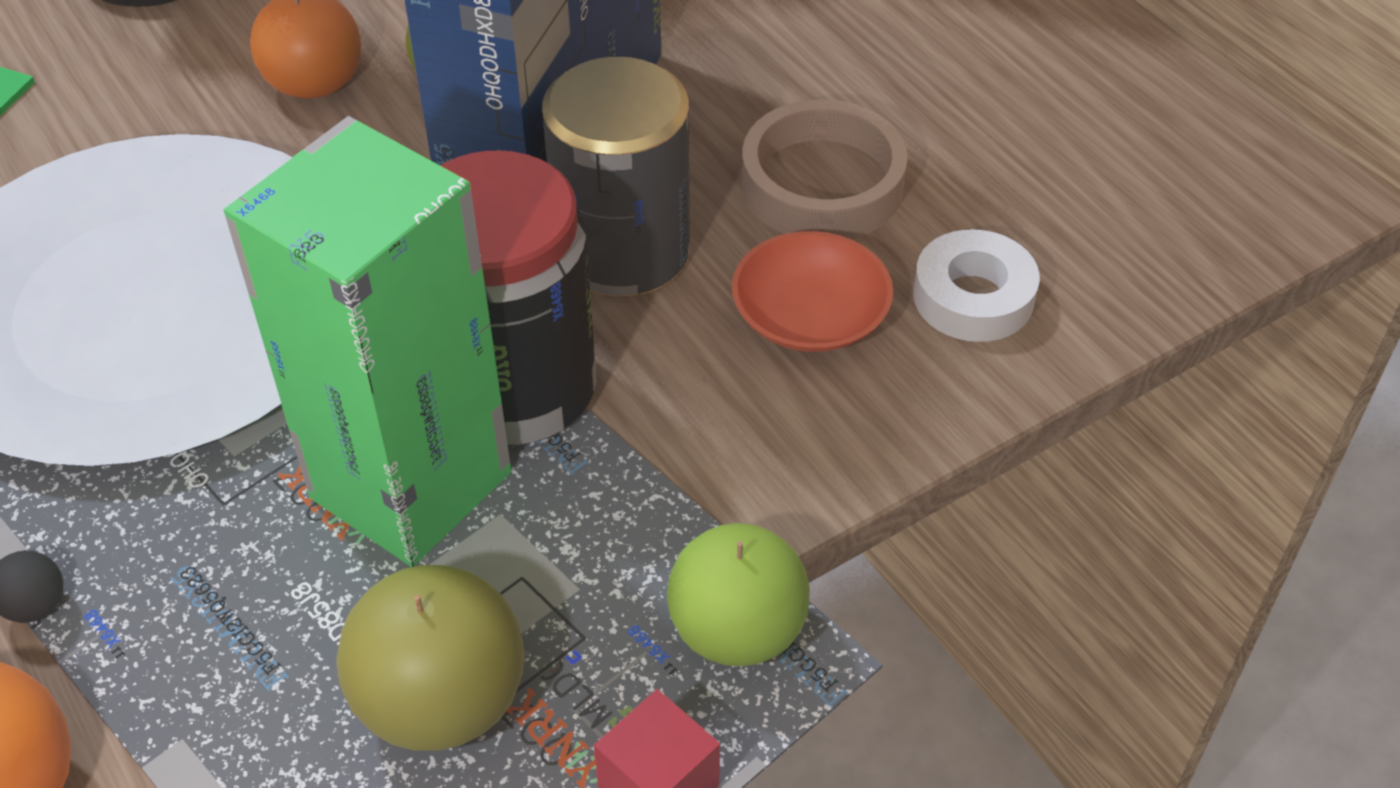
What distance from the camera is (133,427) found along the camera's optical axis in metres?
0.833

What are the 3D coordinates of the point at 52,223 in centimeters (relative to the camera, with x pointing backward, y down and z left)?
(-93.0, -9.4, 35.8)

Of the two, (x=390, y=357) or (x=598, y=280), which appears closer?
(x=390, y=357)

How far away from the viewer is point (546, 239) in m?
0.752

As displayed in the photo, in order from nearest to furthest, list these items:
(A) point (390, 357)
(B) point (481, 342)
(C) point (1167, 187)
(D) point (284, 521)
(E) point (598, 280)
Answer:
(A) point (390, 357) → (B) point (481, 342) → (D) point (284, 521) → (E) point (598, 280) → (C) point (1167, 187)

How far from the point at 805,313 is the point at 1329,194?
1.043 ft

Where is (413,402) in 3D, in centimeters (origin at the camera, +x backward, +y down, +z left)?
(-72.4, 0.4, 12.3)

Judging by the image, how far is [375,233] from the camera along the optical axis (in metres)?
0.661

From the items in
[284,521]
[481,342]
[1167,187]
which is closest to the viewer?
[481,342]

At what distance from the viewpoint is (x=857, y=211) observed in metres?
0.923

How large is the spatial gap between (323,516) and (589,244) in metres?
0.196

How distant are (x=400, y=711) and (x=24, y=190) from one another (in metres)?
0.434

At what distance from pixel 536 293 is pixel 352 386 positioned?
10.0 centimetres

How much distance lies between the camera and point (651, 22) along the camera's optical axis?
1.004 metres

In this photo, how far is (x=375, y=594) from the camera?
0.704 m

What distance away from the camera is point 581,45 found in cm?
89.8

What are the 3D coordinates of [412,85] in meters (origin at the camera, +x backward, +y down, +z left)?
(-1.024, -0.188, 0.175)

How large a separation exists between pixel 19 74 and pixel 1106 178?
65.4cm

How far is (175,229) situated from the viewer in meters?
0.934

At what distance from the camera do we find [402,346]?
697mm

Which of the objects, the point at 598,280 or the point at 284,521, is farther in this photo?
the point at 598,280

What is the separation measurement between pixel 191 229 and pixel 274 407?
0.157m
